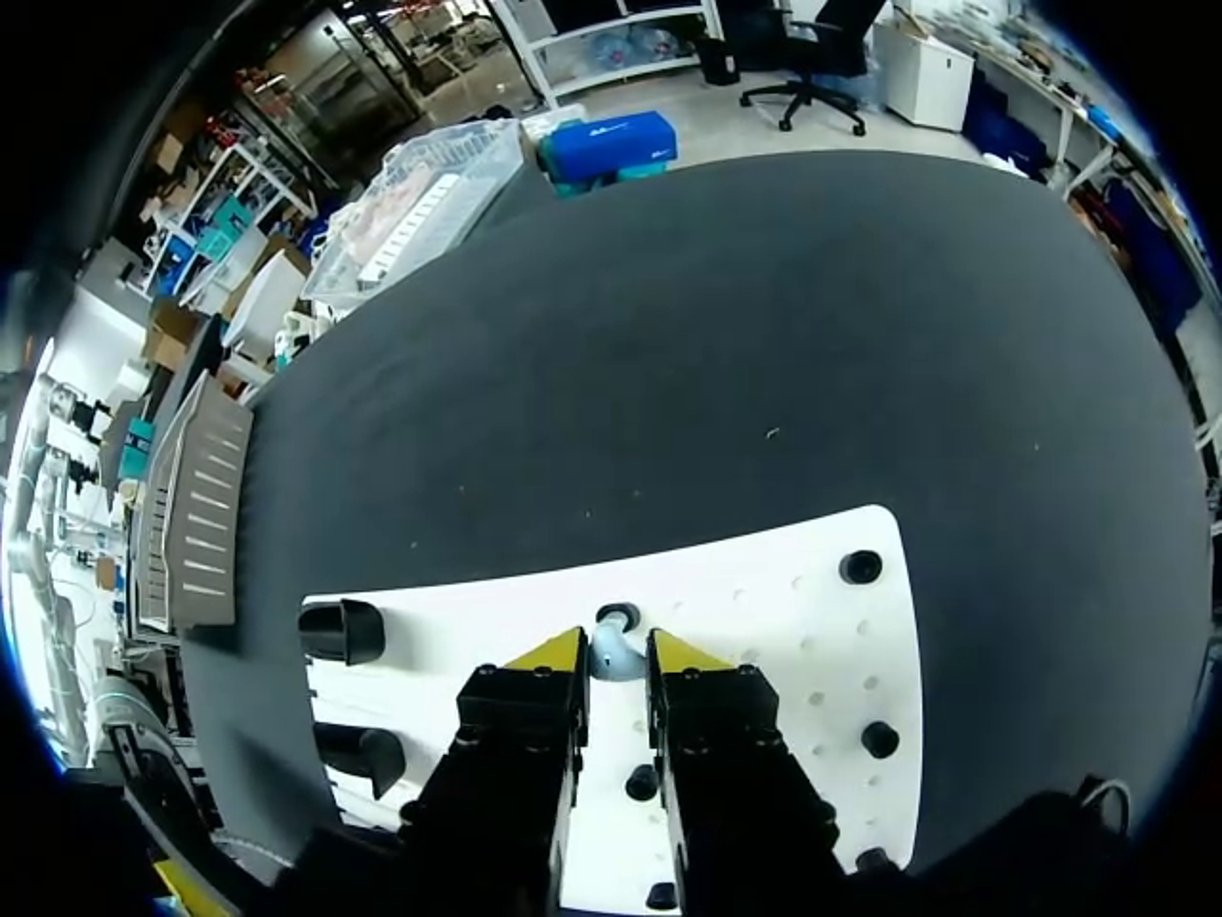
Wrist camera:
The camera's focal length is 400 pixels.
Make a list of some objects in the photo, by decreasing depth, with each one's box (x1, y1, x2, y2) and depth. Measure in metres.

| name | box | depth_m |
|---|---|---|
| blue box | [550, 111, 678, 183] | 0.796 |
| clear plastic bin | [302, 120, 523, 311] | 0.485 |
| white perforated board | [309, 506, 922, 913] | 0.115 |
| black knob | [838, 550, 882, 585] | 0.109 |
| black knob | [624, 764, 659, 802] | 0.104 |
| black knob | [861, 720, 899, 758] | 0.088 |

